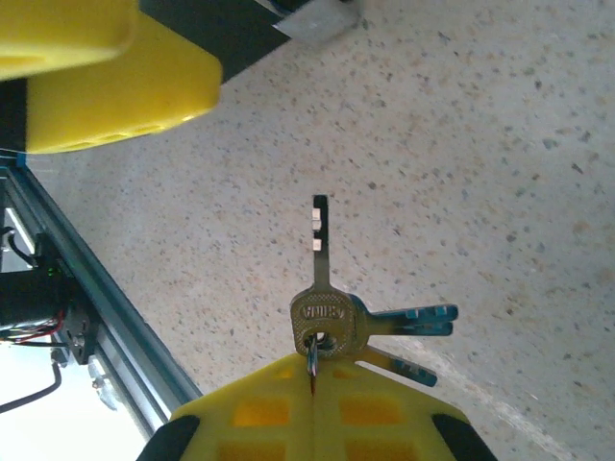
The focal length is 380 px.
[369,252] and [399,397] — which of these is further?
[369,252]

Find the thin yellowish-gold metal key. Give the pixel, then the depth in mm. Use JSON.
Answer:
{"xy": [322, 279], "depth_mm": 87}

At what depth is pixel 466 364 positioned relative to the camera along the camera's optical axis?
0.15 meters

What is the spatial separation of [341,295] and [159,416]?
303 mm

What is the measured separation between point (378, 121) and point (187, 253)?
173 millimetres

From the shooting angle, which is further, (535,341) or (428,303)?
(428,303)

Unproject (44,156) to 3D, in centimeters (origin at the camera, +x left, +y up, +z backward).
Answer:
(35.1, 10.4, -49.5)

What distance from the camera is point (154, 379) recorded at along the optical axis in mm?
318

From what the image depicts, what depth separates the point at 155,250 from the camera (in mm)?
309

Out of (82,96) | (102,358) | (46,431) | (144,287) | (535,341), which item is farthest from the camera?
(46,431)

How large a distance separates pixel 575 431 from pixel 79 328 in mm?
440

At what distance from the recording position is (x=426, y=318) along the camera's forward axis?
3.40 inches

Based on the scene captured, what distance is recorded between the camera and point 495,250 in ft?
0.46

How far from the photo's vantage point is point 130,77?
0.355 ft

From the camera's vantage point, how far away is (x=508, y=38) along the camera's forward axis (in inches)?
5.30

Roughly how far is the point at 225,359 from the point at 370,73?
197 millimetres

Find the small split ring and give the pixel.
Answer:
(312,352)

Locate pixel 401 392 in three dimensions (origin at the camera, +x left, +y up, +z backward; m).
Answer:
(-0.017, -0.030, -0.071)

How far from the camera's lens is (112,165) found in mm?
357
